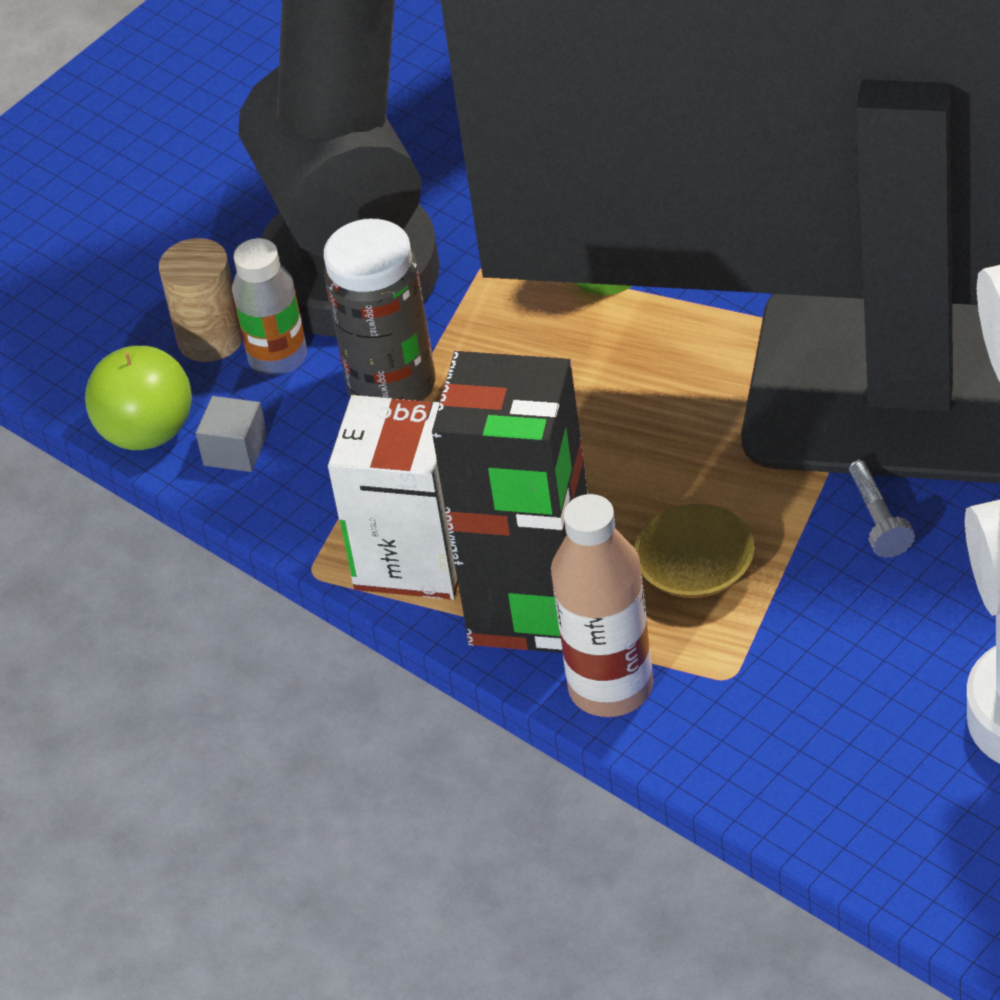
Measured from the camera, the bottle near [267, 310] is 2.39 m away.
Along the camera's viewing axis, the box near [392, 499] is 2.22 m out.
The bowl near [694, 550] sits 2.28 m from the camera.
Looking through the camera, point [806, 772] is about 2.16 m away.
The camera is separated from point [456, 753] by 3.01 m.
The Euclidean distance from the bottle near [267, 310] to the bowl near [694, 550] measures 0.35 m.
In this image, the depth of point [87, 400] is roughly 2.38 m.
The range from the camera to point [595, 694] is 2.19 m.
